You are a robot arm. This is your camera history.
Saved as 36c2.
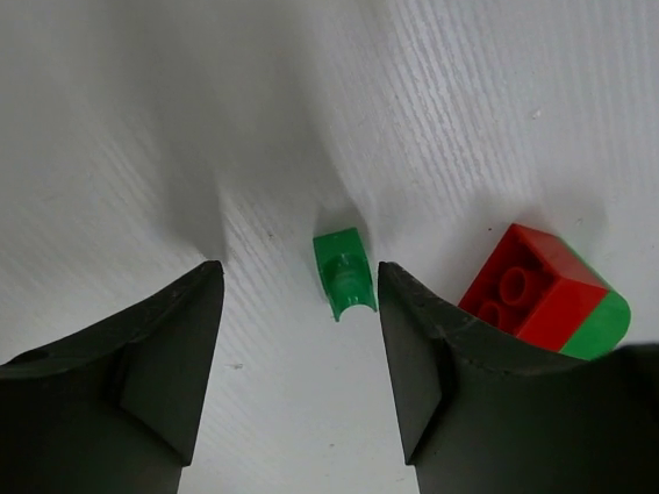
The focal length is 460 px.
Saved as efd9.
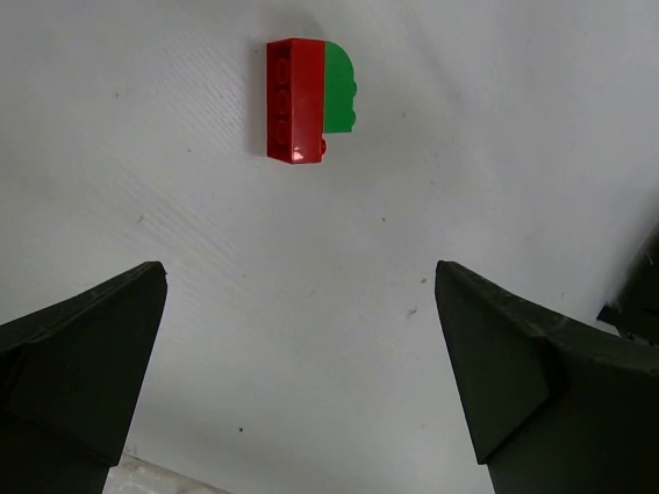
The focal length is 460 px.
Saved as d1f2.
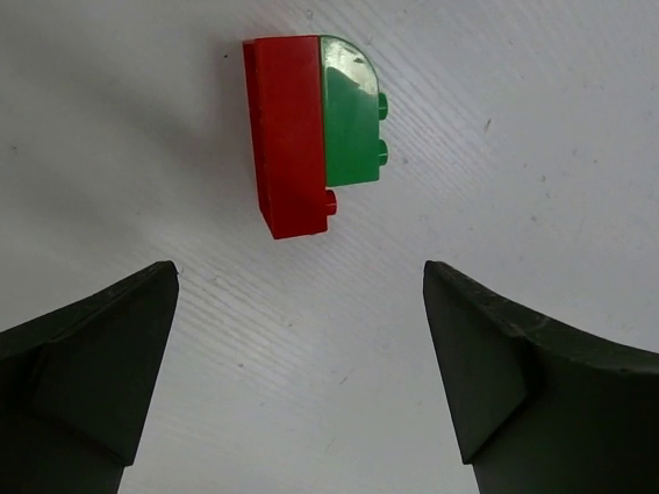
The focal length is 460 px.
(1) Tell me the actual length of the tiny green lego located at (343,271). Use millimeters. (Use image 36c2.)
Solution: 25 mm.
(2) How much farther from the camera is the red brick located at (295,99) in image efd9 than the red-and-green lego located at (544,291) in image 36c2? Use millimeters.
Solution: 92 mm.
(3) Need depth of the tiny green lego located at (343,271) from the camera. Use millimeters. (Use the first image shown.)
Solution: 146 mm.
